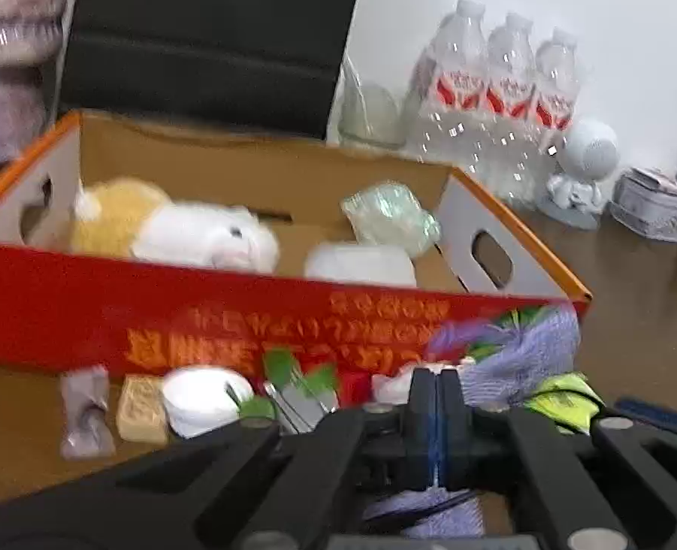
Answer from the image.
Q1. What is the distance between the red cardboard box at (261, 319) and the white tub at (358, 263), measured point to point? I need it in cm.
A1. 9.0

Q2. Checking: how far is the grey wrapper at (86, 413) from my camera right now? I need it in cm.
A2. 23.2

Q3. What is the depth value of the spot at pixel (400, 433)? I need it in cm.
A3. 10.5

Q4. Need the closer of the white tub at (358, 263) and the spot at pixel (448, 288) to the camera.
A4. white tub at (358, 263)

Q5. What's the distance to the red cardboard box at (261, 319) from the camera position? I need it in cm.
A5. 25.6

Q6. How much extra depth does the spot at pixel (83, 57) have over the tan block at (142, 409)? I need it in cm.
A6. 19.8

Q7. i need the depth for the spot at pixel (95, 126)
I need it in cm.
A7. 41.3

